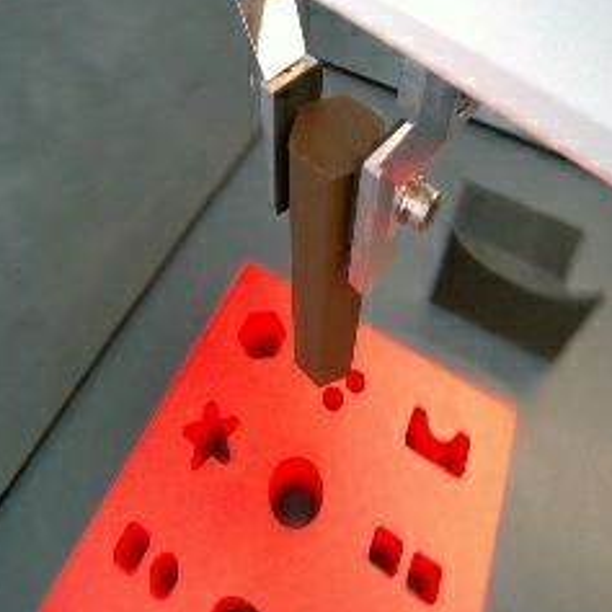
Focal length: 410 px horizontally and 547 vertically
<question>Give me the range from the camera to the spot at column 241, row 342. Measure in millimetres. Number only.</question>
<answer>327</answer>
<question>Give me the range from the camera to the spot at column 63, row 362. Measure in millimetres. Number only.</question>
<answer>335</answer>
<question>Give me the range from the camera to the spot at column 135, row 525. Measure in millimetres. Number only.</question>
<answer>257</answer>
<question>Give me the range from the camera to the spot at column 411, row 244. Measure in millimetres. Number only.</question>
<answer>431</answer>
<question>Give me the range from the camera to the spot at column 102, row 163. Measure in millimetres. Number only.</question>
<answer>357</answer>
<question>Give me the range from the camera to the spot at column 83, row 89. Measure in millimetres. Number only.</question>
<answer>342</answer>
